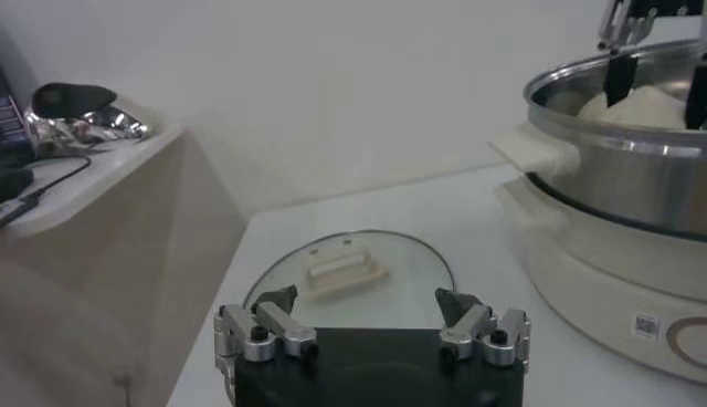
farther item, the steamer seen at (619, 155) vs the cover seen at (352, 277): The cover.
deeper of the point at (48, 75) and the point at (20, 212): The point at (48, 75).
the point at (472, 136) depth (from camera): 67.1 centimetres.
